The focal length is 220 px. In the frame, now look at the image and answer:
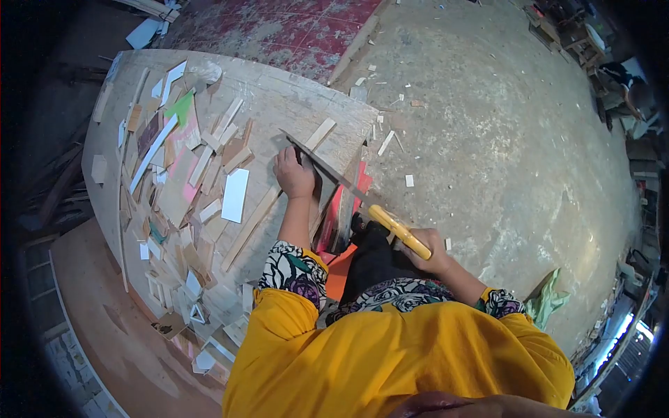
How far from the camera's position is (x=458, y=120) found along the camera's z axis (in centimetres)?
104.6

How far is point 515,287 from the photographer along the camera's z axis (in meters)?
1.18

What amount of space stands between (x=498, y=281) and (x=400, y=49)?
167.6 centimetres

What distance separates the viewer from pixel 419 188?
1.16 meters

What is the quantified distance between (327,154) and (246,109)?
26.7 centimetres

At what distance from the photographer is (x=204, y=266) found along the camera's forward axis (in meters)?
0.52

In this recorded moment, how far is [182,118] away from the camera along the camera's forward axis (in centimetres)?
48.4

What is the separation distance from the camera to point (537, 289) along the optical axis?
111.5 cm

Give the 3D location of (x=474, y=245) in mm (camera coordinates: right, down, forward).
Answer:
(808, 186, 1168)

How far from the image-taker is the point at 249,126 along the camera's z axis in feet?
1.55

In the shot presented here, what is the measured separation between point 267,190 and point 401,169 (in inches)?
33.86

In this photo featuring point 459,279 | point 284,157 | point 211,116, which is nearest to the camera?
point 459,279

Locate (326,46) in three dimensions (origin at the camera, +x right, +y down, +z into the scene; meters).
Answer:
(-0.116, -0.998, 0.966)

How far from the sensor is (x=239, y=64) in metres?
0.46

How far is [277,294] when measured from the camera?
32.2cm

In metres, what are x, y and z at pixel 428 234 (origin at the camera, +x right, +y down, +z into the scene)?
(0.150, 0.033, 0.372)

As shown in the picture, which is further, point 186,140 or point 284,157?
point 186,140

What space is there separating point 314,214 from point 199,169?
364mm

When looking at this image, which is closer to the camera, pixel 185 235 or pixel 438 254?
pixel 438 254

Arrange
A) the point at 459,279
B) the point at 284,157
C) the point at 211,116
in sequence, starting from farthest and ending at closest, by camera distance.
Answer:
the point at 211,116
the point at 284,157
the point at 459,279

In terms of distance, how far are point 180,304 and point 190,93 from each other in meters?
0.73

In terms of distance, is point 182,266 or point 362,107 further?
point 182,266

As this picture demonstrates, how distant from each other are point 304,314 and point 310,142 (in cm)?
35.9
